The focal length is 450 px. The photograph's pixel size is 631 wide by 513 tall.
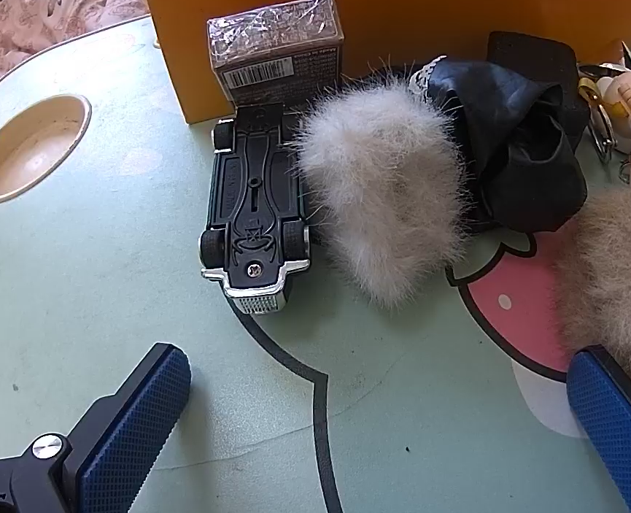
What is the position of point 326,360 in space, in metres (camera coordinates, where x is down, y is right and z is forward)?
(0.028, 0.003, 0.119)

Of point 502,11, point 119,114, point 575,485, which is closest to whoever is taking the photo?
point 575,485

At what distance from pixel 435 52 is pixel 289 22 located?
81 millimetres

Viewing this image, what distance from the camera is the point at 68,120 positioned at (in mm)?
208

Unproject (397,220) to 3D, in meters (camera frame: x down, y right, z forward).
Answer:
(-0.009, 0.019, 0.105)

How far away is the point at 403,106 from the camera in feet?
0.344

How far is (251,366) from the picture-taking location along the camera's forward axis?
0.120 metres

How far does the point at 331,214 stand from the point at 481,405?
63 millimetres

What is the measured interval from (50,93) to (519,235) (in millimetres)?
257

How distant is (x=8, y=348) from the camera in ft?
0.420

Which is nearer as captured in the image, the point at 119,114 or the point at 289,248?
the point at 289,248

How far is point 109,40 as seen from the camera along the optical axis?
0.818 feet

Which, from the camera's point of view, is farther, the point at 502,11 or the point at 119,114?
the point at 119,114

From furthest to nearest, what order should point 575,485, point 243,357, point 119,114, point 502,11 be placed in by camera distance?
1. point 119,114
2. point 502,11
3. point 243,357
4. point 575,485

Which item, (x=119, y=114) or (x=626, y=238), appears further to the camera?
(x=119, y=114)

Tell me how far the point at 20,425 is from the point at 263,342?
8.7 cm

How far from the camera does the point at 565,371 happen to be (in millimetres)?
107

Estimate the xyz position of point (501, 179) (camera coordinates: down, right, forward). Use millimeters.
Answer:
(-20, 48, 109)

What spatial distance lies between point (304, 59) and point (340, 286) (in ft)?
0.224

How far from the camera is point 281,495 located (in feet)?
0.326

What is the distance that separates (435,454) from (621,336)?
0.054 m

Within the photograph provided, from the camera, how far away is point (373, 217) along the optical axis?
10.3 centimetres

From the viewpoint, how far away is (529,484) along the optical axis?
0.303 ft
